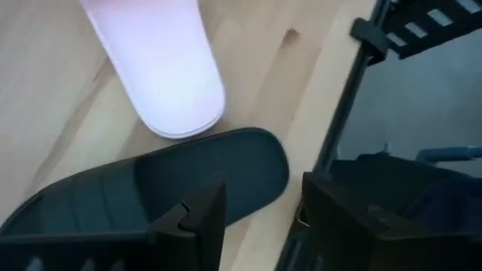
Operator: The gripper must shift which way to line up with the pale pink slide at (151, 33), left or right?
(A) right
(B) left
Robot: B
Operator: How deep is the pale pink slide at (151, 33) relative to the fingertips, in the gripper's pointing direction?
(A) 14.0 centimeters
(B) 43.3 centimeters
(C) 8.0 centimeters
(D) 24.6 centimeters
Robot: A
